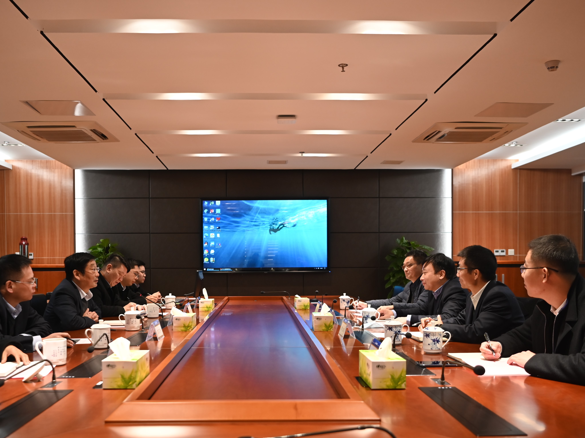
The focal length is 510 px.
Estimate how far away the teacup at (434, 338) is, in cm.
243.5
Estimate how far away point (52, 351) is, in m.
2.068
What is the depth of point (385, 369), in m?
1.724
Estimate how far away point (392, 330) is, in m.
2.587
